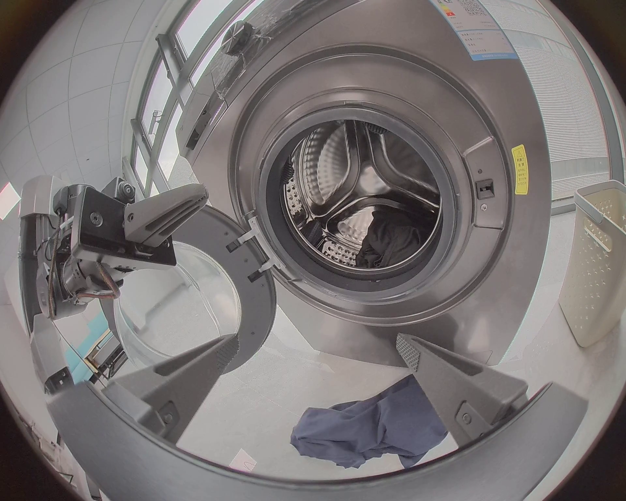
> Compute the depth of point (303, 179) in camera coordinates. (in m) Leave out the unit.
0.557
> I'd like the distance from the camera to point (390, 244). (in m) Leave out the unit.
0.361
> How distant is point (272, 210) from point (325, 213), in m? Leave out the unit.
0.308
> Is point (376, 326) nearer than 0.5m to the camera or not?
Yep.
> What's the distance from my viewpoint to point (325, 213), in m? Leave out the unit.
0.599
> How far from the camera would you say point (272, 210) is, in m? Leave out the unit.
0.322
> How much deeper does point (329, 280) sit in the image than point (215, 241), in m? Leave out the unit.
0.054
